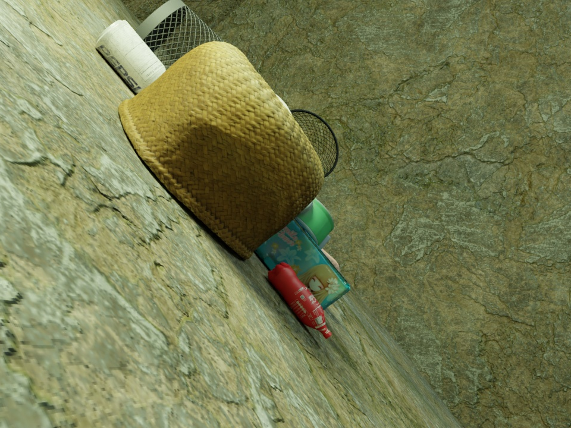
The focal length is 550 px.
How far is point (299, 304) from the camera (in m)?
0.864
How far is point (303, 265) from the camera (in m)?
0.956
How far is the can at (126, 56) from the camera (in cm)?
105.7
